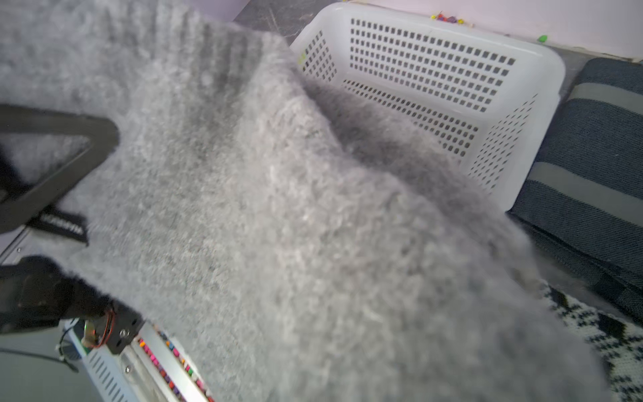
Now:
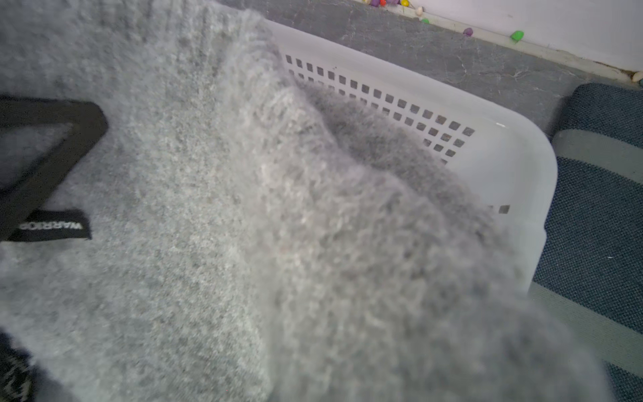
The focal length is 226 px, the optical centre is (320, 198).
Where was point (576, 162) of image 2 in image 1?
[587, 100]
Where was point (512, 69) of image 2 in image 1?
hidden
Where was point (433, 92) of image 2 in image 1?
[489, 40]
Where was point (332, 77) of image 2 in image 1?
[425, 39]
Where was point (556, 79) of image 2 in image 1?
[572, 60]
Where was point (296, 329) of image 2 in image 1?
moved
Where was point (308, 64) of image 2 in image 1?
[412, 32]
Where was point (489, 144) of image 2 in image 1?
[524, 68]
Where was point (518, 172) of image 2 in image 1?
[542, 74]
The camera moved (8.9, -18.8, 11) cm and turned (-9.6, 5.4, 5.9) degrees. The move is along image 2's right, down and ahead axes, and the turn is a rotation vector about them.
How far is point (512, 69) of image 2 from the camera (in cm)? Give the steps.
Match in image 1: hidden, so can't triangulate
Depth by eye ≈ 25.9 cm
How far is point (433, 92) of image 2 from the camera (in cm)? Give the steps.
Match in image 1: (489, 40)
Lens distortion: small, but non-square pixels can throw off triangulation
Depth by eye ≈ 16.2 cm
